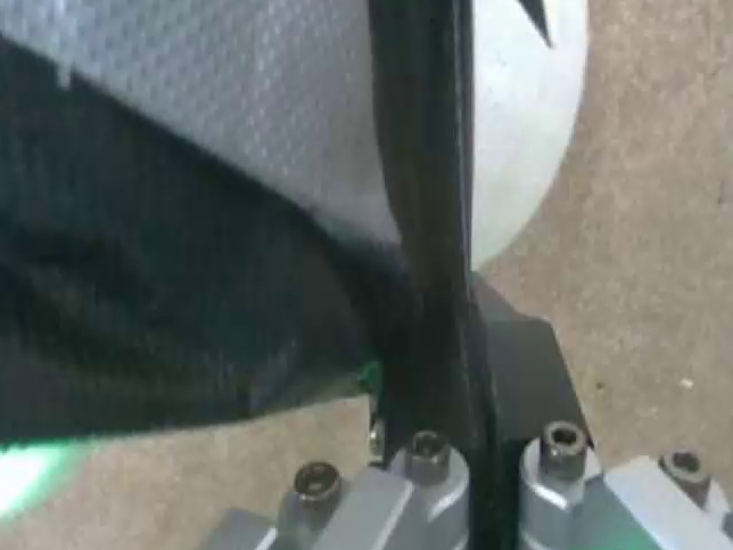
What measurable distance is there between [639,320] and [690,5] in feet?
0.66

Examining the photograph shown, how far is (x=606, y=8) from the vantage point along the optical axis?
1.501 ft

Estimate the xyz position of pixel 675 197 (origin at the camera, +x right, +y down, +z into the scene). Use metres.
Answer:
(0.229, -0.043, 0.390)

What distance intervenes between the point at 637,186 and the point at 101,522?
20.71 inches

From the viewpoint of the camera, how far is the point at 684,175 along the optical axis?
39.1cm

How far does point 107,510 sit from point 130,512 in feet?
0.10

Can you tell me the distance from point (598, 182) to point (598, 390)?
123mm

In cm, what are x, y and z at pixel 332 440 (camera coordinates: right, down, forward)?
(-2.6, 10.0, 44.7)

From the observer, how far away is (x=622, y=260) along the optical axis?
0.40 meters

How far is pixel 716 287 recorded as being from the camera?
1.186 feet

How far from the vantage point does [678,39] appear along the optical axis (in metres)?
0.42

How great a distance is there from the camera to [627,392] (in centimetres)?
37.1

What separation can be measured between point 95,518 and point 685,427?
0.52 meters

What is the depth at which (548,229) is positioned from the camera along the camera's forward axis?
0.43m

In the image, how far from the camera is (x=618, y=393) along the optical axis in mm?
374

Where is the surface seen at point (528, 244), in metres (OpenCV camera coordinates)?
(0.129, -0.018, 0.430)

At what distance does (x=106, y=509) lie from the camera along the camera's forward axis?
1.769 ft

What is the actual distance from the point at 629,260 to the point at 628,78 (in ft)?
0.39
